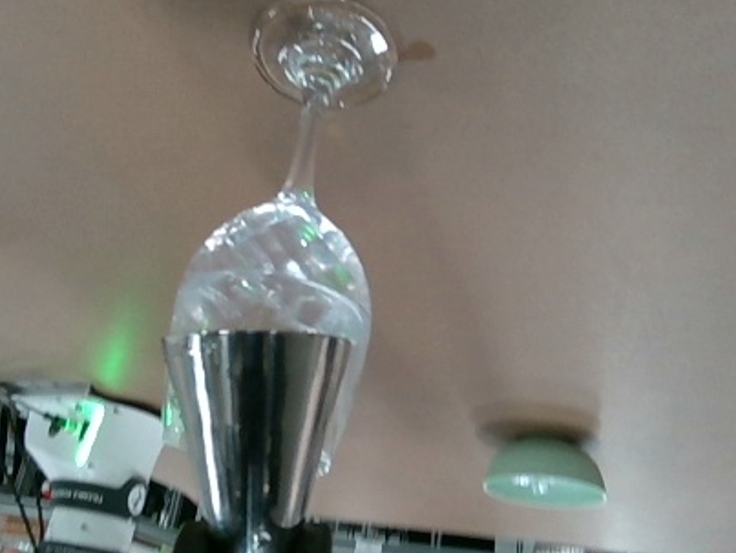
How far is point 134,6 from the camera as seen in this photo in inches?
12.94

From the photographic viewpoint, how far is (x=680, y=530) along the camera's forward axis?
1.150 m

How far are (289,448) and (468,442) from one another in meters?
0.775

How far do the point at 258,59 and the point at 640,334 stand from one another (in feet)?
1.221

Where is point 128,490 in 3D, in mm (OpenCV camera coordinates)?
(-313, 279, 884)

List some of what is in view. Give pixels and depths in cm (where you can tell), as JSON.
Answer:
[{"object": "shiny cup", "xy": [262, 426], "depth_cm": 13.2}, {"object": "glass bowl", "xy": [269, 271]}]

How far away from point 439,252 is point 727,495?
669 mm

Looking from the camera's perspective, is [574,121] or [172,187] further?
[172,187]

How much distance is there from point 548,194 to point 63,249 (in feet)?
1.214

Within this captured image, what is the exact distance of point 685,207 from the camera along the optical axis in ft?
1.375

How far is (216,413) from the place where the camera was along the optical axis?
132 millimetres

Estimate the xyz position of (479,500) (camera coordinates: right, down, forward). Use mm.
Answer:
(179, 364, 1144)

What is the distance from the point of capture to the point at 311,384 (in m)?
0.136

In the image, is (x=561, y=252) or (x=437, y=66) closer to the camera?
(x=437, y=66)

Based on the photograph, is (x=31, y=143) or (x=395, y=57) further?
(x=31, y=143)

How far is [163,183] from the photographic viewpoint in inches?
17.85

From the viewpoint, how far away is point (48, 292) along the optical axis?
0.628 metres

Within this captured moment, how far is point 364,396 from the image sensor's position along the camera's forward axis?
77.4 cm
